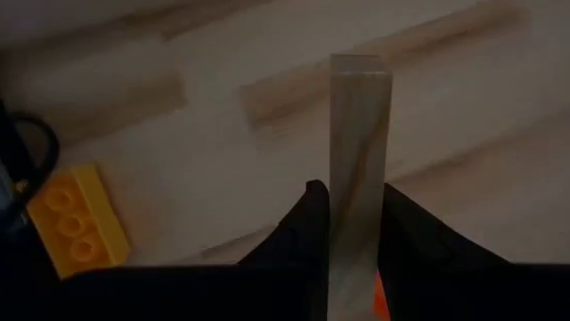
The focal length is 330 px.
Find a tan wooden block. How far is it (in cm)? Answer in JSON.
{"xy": [358, 158], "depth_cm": 8.1}
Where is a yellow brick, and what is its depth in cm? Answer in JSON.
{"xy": [79, 221], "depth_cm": 18.7}
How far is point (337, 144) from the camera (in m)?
0.08
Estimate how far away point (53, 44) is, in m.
0.19
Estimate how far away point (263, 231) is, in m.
0.22
